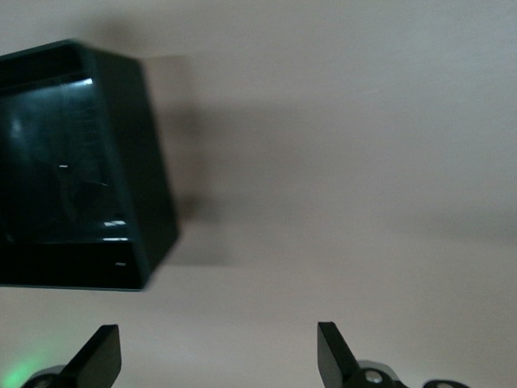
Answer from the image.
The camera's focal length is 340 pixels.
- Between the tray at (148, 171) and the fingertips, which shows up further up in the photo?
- In the photo, the tray at (148, 171) appears further up.
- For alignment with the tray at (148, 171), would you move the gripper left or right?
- Looks like left.
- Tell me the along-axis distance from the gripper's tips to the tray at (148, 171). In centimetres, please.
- 20.1 centimetres more.
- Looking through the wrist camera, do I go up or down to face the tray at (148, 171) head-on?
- Nudge it up.
